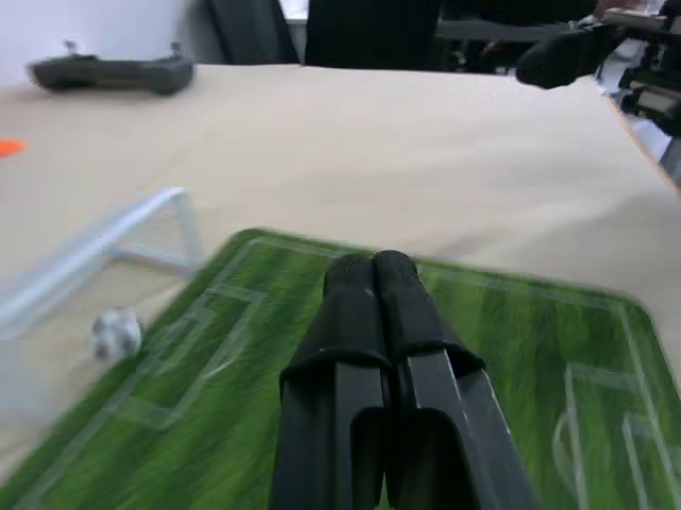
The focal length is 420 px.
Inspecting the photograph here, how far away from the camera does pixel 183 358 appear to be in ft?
0.70

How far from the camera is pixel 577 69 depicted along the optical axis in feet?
0.85

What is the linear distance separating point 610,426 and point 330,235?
19.4 cm

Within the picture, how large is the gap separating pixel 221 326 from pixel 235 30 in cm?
98.7

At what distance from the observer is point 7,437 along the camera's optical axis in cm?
18.4

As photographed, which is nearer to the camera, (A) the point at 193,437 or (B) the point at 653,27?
(A) the point at 193,437

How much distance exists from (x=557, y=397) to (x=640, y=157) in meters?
0.30

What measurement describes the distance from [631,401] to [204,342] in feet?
0.66

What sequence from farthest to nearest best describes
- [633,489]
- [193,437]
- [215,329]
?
1. [215,329]
2. [193,437]
3. [633,489]

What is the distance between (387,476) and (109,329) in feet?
0.71

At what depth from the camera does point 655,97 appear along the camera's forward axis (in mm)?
251

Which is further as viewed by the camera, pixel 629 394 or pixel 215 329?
pixel 215 329

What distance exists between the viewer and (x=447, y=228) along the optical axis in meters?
0.29

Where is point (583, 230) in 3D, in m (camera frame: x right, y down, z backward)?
(0.163, -0.018, -0.280)

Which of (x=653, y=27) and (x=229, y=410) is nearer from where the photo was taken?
(x=229, y=410)

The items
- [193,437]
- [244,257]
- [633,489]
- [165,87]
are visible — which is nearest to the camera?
[633,489]

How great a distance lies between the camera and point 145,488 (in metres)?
0.16

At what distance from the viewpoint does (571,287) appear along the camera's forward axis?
23.3cm

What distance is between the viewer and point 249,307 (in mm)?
241

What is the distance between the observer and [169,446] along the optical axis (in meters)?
0.17

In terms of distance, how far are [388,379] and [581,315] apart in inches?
7.60

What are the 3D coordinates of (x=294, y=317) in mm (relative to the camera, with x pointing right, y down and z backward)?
(-26, 34, -232)

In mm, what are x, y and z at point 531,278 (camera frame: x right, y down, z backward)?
(110, 13, -241)
